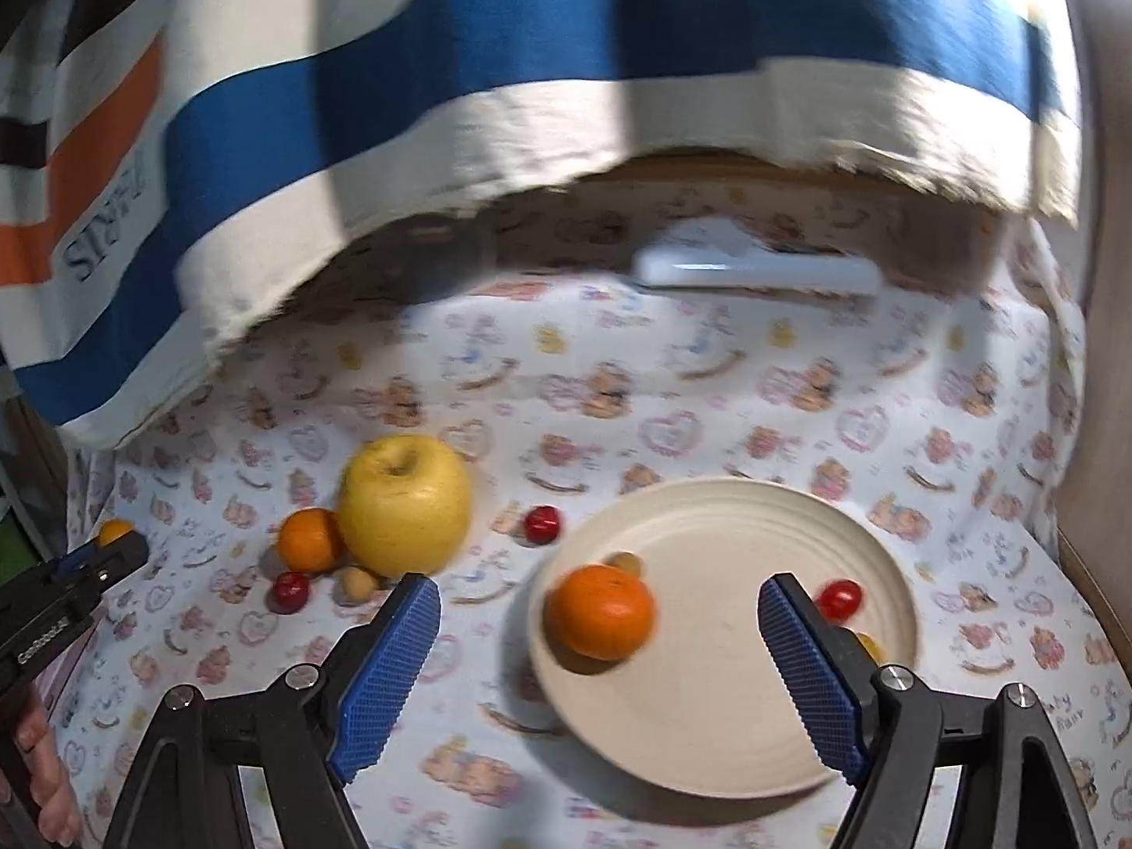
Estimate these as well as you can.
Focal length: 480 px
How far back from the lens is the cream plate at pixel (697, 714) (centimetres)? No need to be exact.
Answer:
19 cm
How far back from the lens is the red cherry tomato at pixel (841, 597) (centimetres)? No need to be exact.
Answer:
21 cm
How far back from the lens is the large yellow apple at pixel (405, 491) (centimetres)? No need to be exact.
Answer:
25 cm
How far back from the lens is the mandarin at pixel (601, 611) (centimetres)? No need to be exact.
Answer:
20 cm
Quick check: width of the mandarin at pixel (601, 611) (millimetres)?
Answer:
47 mm
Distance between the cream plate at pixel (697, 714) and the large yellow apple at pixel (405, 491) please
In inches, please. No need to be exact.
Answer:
7 in
